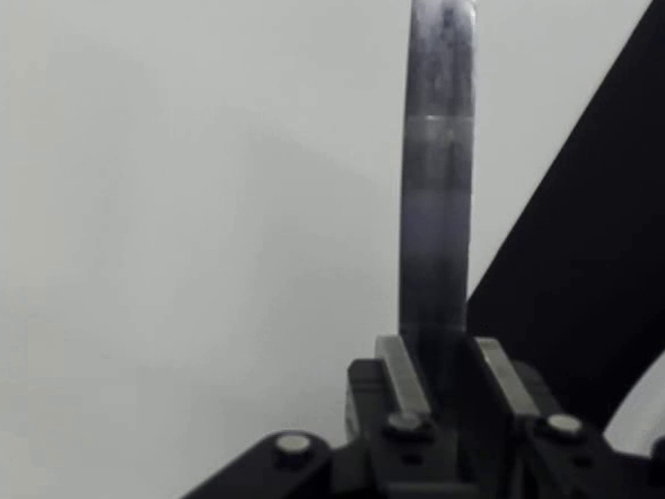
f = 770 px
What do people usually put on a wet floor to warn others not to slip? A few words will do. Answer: a wet floor sign
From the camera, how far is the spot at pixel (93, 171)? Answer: About 27.2 cm
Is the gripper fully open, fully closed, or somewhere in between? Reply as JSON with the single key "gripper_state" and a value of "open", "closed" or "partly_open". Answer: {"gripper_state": "partly_open"}
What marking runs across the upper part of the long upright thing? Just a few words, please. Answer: a thin pale line
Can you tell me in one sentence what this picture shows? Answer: A dark gripper is at the bottom with a long, flat, shiny grey strip extending up from between its jaws, against a pale surface with a large black area on the right.
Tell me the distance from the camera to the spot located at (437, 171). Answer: About 16.5 cm
